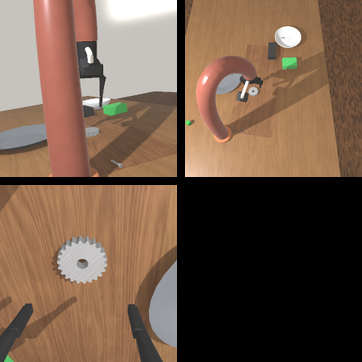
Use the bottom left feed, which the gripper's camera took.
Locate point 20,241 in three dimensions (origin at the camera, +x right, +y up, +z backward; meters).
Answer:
(-0.073, 0.034, -0.204)

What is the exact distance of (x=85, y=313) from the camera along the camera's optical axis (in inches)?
10.61

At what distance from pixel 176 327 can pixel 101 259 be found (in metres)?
0.172

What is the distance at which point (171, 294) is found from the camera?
0.783 feet

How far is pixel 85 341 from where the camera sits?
0.307 metres

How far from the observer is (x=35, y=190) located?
0.175 m

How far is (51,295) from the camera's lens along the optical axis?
0.814 ft

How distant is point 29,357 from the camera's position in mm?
329

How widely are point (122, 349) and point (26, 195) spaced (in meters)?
0.282

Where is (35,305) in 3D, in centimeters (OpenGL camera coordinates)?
(-7.3, -4.4, -25.8)

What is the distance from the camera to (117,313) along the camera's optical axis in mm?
271

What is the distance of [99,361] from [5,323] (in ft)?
0.597

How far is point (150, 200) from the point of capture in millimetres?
180

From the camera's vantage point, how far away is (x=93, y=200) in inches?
7.10

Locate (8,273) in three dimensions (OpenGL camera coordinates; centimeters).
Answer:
(-9.6, 0.0, -22.7)
